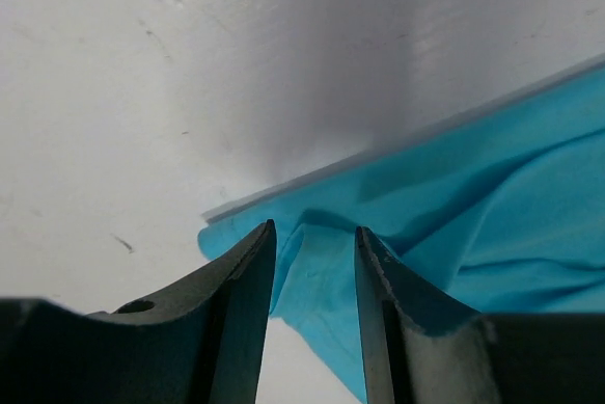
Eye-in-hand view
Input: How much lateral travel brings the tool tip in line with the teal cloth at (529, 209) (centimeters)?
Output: right by 8.6cm
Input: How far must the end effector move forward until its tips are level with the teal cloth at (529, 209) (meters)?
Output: approx. 0.015m
